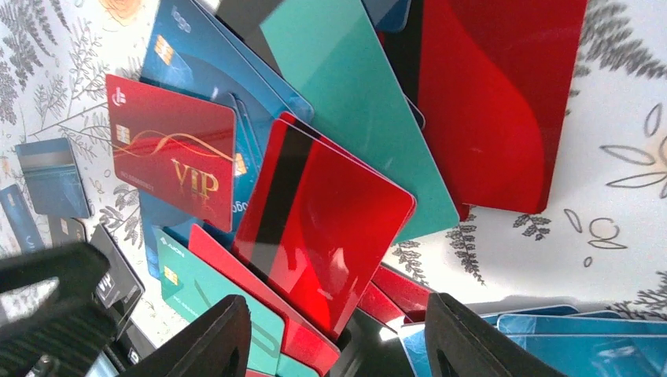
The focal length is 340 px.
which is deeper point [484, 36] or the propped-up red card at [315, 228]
the propped-up red card at [315, 228]
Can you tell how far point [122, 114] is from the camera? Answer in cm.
16.6 centimeters
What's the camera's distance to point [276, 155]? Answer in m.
0.122 meters
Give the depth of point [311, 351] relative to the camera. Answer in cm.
14.0 centimeters
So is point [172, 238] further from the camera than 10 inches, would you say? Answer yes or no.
no
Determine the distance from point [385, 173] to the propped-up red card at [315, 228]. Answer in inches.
1.3 inches
